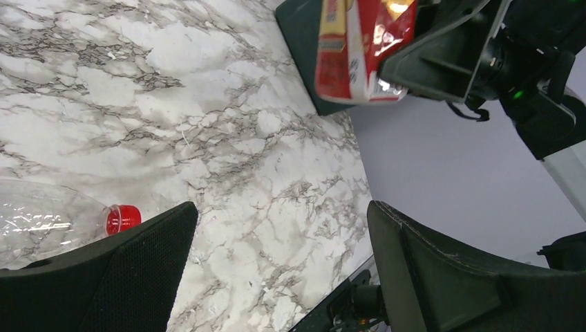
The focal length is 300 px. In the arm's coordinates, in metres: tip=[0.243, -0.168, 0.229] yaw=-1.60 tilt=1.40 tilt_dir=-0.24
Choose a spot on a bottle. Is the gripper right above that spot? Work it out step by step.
Bottle: pixel (54, 219)
Going straight down, the gripper lands at: (97, 253)
Gap right in the image ≈ -0.041 m
Gap up in the image ≈ 0.023 m
Image right, in the arm's axes = (cos(yaw), sin(yaw)) = (cos(-1.60), sin(-1.60)) = (-0.029, -1.000)
Image up, in the arm's axes = (-sin(yaw), cos(yaw)) = (1.000, -0.029)
Move = gap right × image right + gap up × image up = -0.041 × (-0.029, -1.000) + 0.023 × (1.000, -0.029) = (0.024, 0.040) m
New position = tip + move = (0.243, -0.168) + (0.024, 0.040) = (0.267, -0.128) m
Length of the move = √(0.024² + 0.040²) = 0.047 m
Lined up (within 0.02 m)? 0.047 ≥ 0.02, so no
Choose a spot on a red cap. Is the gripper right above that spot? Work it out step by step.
Red cap: pixel (125, 219)
Going straight down, the gripper lands at: (97, 253)
Gap right in the image ≈ -0.001 m
Gap up in the image ≈ 0.024 m
Image right, in the arm's axes = (cos(yaw), sin(yaw)) = (cos(-1.60), sin(-1.60)) = (-0.029, -1.000)
Image up, in the arm's axes = (-sin(yaw), cos(yaw)) = (1.000, -0.029)
Move = gap right × image right + gap up × image up = -0.001 × (-0.029, -1.000) + 0.024 × (1.000, -0.029) = (0.024, 0.000) m
New position = tip + move = (0.243, -0.168) + (0.024, 0.000) = (0.267, -0.168) m
Length of the move = √(0.024² + 0.000²) = 0.024 m
Lined up (within 0.02 m)? 0.024 ≥ 0.02, so no
